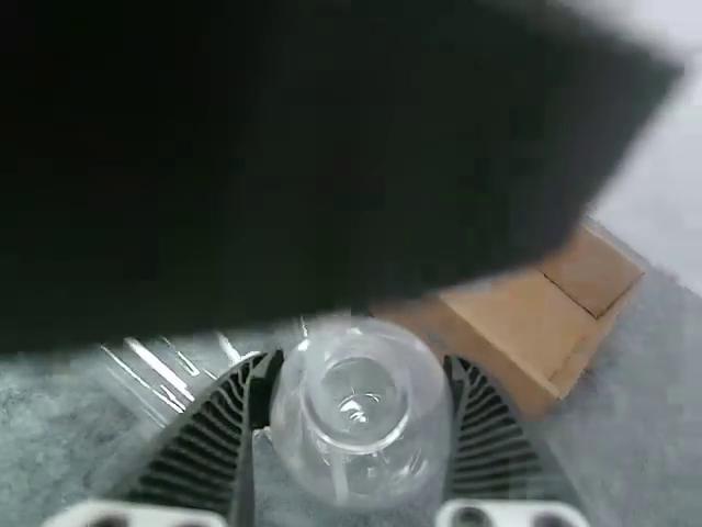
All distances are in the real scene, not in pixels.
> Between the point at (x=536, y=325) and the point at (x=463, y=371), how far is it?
Around 254 millimeters
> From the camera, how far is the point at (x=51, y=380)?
Around 227 millimeters
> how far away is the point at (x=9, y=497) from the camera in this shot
Around 192 millimeters
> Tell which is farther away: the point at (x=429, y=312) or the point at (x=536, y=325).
The point at (x=536, y=325)
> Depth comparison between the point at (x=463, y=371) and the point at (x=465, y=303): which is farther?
The point at (x=465, y=303)
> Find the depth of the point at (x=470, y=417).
Around 101 millimeters
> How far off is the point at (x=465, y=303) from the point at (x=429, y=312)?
Around 83 millimeters
